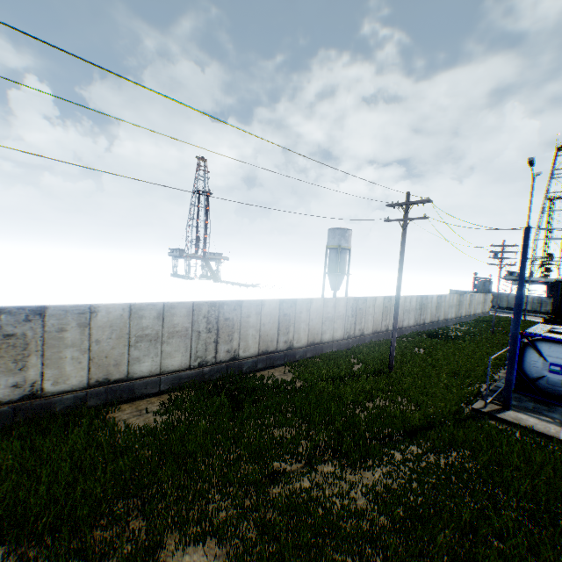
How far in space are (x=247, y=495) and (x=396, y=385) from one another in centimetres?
920

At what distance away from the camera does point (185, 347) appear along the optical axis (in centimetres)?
1196

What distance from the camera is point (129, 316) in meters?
10.4

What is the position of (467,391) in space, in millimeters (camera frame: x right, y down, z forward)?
(9032, 5334, 13602)

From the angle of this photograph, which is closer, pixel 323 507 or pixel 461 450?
pixel 323 507

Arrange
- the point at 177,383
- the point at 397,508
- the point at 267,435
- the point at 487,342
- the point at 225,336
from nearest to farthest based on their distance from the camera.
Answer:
the point at 397,508, the point at 267,435, the point at 177,383, the point at 225,336, the point at 487,342

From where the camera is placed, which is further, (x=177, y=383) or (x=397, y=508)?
(x=177, y=383)

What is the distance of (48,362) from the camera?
899 centimetres

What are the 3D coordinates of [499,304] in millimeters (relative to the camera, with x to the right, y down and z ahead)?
(43973, 4689, 56625)

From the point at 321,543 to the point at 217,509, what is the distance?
232 centimetres

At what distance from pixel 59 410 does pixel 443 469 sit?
12081mm

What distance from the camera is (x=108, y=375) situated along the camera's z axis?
10.1 m

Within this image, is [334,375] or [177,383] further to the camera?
[334,375]

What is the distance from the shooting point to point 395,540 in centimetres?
569

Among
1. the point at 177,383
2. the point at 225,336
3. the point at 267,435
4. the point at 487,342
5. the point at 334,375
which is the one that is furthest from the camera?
the point at 487,342

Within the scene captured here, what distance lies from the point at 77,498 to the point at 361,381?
10965 millimetres

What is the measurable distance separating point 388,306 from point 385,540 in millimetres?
19029

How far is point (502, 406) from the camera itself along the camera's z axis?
12078mm

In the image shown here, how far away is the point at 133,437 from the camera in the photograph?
805 cm

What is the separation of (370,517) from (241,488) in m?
3.00

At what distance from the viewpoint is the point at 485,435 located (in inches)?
368

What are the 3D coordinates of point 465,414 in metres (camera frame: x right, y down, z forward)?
(7.41, 5.33, 11.27)

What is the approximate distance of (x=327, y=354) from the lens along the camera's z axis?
17.9 m
